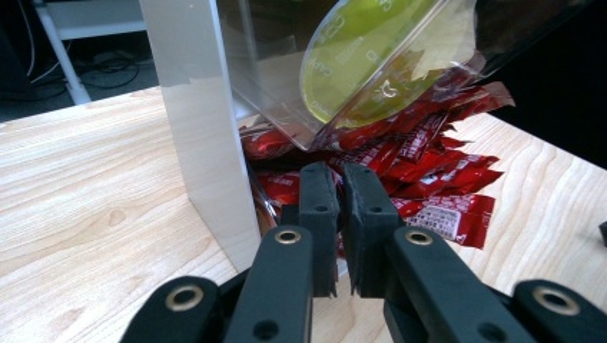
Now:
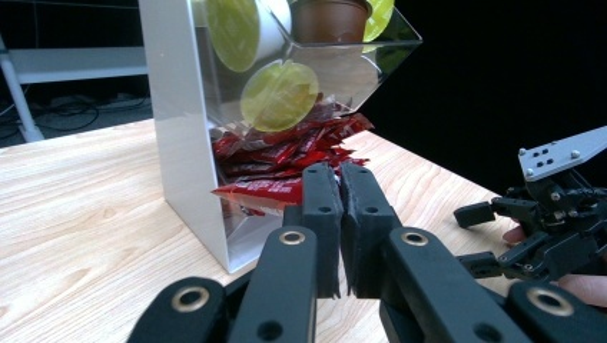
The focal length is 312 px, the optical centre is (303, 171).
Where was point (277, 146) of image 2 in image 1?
[362, 149]
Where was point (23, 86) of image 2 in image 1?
[65, 42]
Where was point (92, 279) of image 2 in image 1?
[85, 326]
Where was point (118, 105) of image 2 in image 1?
hidden
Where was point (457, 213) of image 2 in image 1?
[603, 226]
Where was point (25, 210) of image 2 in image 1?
[12, 213]
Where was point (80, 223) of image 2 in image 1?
[79, 234]
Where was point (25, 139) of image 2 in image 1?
[71, 98]
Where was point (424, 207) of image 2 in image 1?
[543, 212]
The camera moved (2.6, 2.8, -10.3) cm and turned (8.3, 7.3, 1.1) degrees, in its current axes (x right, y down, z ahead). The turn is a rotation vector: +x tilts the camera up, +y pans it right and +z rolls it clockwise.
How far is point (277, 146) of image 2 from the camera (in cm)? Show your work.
Same point in image 1: (362, 149)
Lens distortion: small
Without the rotation = (362, 149) rotated by (-8.3, -7.3, -1.1) degrees = (322, 194)
Parallax in y = 194 - 146 = 48 px
Pixels from centre = 194 - 171 = 23 px
Depth = (focal length * move down - pixels from centre * move ahead) / parallax = (312 * 2.8 - 23 * (-10.3)) / 48 = (873.6 - (-236.9)) / 48 = 1110.5 / 48 = 23.1 cm
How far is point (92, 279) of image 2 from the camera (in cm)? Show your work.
Same point in image 1: (85, 326)
Lens distortion: small
Without the rotation = (85, 326) rotated by (-8.3, -7.3, -1.1) degrees = (-3, 416)
Parallax in y = 416 - 279 = 137 px
Pixels from centre = 416 - 171 = 245 px
Depth = (focal length * move down - pixels from centre * move ahead) / parallax = (312 * 2.8 - 245 * (-10.3)) / 137 = (873.6 - (-2523.5)) / 137 = 3397.1 / 137 = 24.8 cm
